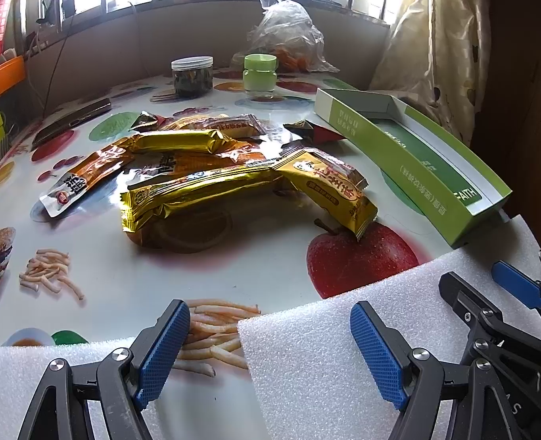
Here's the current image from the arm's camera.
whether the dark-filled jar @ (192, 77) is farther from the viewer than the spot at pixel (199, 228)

Yes.

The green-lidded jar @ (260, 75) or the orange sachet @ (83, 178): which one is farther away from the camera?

green-lidded jar

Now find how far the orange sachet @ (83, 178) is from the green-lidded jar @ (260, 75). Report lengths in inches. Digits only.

11.3

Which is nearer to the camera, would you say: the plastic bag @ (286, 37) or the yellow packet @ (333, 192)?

yellow packet

